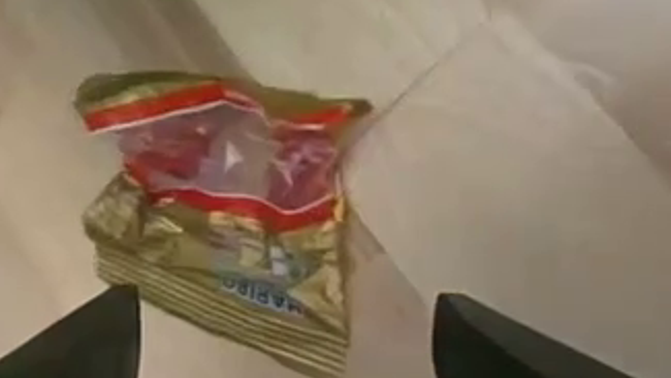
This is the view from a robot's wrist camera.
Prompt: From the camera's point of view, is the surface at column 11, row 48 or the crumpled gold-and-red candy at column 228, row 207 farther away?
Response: surface at column 11, row 48

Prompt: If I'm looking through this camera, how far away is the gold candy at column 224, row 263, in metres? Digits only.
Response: 0.154

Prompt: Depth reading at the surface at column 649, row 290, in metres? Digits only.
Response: 0.121

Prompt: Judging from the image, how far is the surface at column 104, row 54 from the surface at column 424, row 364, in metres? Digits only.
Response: 0.106

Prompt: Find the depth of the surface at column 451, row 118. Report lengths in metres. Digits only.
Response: 0.129

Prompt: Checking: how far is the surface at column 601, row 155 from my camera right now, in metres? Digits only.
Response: 0.120

